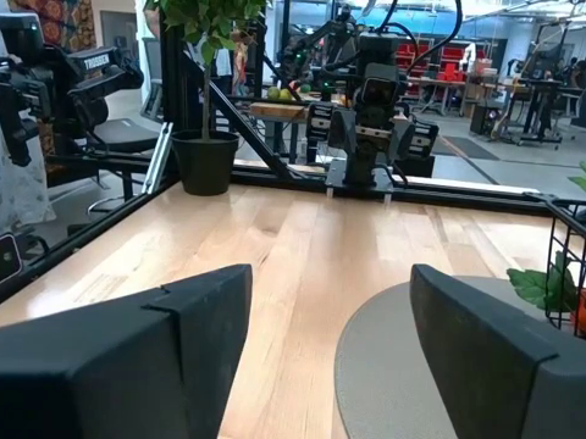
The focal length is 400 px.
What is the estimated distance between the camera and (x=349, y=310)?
0.400 m

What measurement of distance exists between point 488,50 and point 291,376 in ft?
16.659

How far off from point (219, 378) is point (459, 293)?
0.054 m

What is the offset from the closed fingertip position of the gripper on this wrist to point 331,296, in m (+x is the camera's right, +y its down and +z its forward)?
(0.030, 0.065, 0.316)

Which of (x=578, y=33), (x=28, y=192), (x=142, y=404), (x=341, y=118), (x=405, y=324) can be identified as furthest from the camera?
(x=578, y=33)

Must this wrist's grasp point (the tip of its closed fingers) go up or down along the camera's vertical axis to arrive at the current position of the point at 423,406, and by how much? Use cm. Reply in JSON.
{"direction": "down", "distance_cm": 12.0}

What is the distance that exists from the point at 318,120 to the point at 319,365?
1.343 feet

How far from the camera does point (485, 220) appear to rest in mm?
661

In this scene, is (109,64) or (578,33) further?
(578,33)

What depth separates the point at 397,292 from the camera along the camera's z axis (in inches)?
17.35

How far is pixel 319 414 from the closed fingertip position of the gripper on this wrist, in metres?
0.209

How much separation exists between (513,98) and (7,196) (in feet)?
15.220

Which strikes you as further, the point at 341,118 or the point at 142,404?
the point at 341,118

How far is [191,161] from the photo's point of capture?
0.670 metres

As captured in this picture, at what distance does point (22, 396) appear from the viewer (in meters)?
0.035

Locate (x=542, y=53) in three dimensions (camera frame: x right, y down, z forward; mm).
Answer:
(2708, -1806, 4210)

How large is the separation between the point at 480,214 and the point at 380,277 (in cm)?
32.3

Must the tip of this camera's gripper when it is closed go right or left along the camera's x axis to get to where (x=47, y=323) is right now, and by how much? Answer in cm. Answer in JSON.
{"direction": "left", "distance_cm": 4.5}

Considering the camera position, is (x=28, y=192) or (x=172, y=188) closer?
(x=172, y=188)

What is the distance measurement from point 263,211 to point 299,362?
34.3 centimetres

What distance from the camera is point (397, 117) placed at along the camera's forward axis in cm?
62.4

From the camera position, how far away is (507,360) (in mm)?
64

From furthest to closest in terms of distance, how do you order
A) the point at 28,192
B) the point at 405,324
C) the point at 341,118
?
the point at 28,192 → the point at 341,118 → the point at 405,324

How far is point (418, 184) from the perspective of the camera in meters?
0.756

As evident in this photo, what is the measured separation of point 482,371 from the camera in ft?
0.233

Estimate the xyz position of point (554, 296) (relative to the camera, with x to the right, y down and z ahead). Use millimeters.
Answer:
(274, 81, 407)

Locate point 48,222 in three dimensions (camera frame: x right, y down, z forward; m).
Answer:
(-1.177, 0.015, 1.897)
